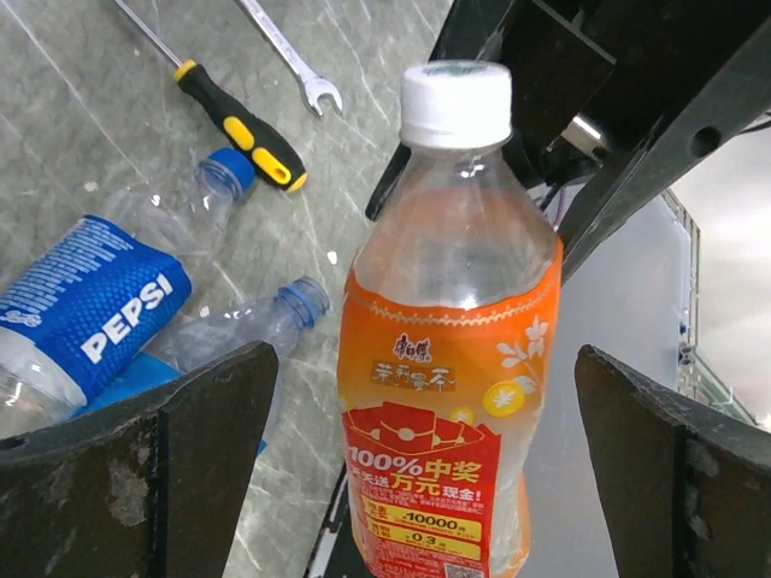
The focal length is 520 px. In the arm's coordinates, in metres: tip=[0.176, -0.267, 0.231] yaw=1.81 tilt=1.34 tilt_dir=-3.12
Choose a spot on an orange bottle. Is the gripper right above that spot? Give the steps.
Orange bottle: at (451, 307)
Going straight down, the gripper lands at: (423, 353)
Offset right in the image ~ -0.012 m, ignoring height (the point only appears right of the landing spot because of the viewpoint)
Offset up in the image ~ 0.005 m
Image right, in the arm's axes = (cos(yaw), sin(yaw)) = (cos(1.81), sin(1.81)) = (-0.237, 0.972)
Image up, in the arm's axes = (-sin(yaw), cos(yaw)) = (-0.972, -0.237)
Move = offset right * image right + offset up * image up = -0.012 * (-0.237, 0.972) + 0.005 * (-0.972, -0.237) = (-0.002, -0.013) m
Goal = tip + move = (0.176, -0.267) + (-0.002, -0.013) = (0.174, -0.280) m
Distance to move = sqrt((-0.002)**2 + (-0.013)**2) = 0.013 m
Lined up (within 0.02 m)? 0.013 < 0.02, so yes
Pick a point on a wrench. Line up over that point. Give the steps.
Wrench: at (316, 87)
Going straight down, the gripper lands at: (423, 353)
Offset right in the image ~ 0.049 m, ignoring height (the point only appears left of the landing spot because of the viewpoint)
Offset up in the image ~ 0.263 m
Image right, in the arm's axes = (cos(yaw), sin(yaw)) = (cos(1.81), sin(1.81)) = (-0.237, 0.972)
Image up, in the arm's axes = (-sin(yaw), cos(yaw)) = (-0.972, -0.237)
Move = offset right * image right + offset up * image up = 0.049 * (-0.237, 0.972) + 0.263 * (-0.972, -0.237) = (-0.267, -0.015) m
Goal = tip + move = (0.176, -0.267) + (-0.267, -0.015) = (-0.091, -0.282) m
Distance to move = sqrt((-0.267)**2 + (-0.015)**2) = 0.267 m
Already lined up (within 0.02 m)? 0.267 >= 0.02, so no
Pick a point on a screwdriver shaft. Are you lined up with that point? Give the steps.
Screwdriver shaft: at (177, 63)
Going straight down, the gripper lands at: (423, 353)
Offset right in the image ~ -0.049 m
Offset up in the image ~ 0.223 m
Image right, in the arm's axes = (cos(yaw), sin(yaw)) = (cos(1.81), sin(1.81)) = (-0.237, 0.972)
Image up, in the arm's axes = (-sin(yaw), cos(yaw)) = (-0.972, -0.237)
Move = offset right * image right + offset up * image up = -0.049 * (-0.237, 0.972) + 0.223 * (-0.972, -0.237) = (-0.205, -0.100) m
Goal = tip + move = (0.176, -0.267) + (-0.205, -0.100) = (-0.029, -0.367) m
Distance to move = sqrt((-0.205)**2 + (-0.100)**2) = 0.228 m
Lined up (within 0.02 m)? 0.228 >= 0.02, so no
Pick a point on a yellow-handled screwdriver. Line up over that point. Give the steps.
Yellow-handled screwdriver: at (252, 135)
Going straight down, the gripper lands at: (423, 353)
Offset right in the image ~ 0.001 m
Offset up in the image ~ 0.181 m
Image right, in the arm's axes = (cos(yaw), sin(yaw)) = (cos(1.81), sin(1.81)) = (-0.237, 0.972)
Image up, in the arm's axes = (-sin(yaw), cos(yaw)) = (-0.972, -0.237)
Move = offset right * image right + offset up * image up = 0.001 * (-0.237, 0.972) + 0.181 * (-0.972, -0.237) = (-0.176, -0.042) m
Goal = tip + move = (0.176, -0.267) + (-0.176, -0.042) = (0.000, -0.309) m
Distance to move = sqrt((-0.176)**2 + (-0.042)**2) = 0.181 m
Already lined up (within 0.02 m)? 0.181 >= 0.02, so no
